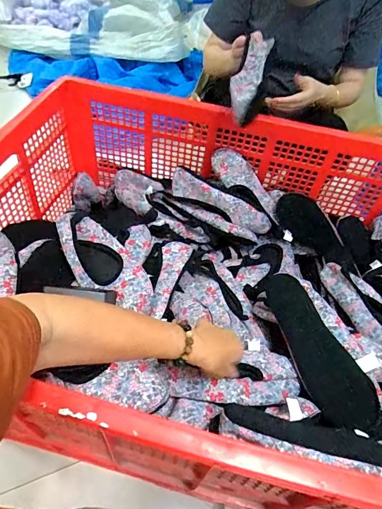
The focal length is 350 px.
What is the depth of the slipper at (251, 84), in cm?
72.8
